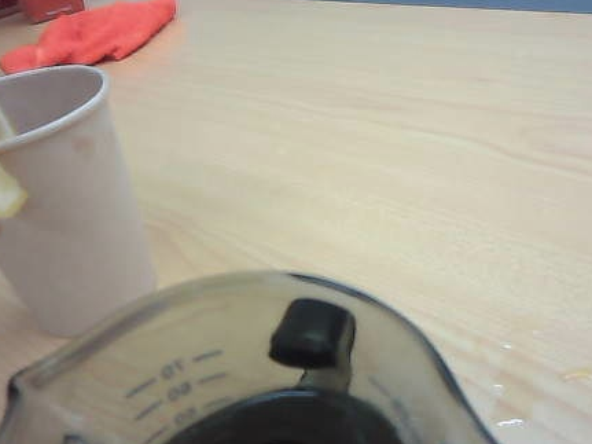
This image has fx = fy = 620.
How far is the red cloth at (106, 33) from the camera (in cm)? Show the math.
Actual size: about 16.9 cm
Edge pixels: (0, 60), (172, 17)
Apparent size = sqrt((172 - 0)^2 + (60 - 17)^2) = 177 px
Distance = focal length * actual size / apparent size = 620 * 16.9 / 177 = 59.2 cm
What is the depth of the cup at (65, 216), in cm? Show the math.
Actual size: about 9.6 cm
Edge pixels: (1, 107), (119, 307)
Apparent size = sqrt((119 - 1)^2 + (307 - 107)^2) = 232 px
Distance = focal length * actual size / apparent size = 620 * 9.6 / 232 = 25.7 cm
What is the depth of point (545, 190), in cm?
29.2
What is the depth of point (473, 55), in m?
0.442
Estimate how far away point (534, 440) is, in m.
0.186
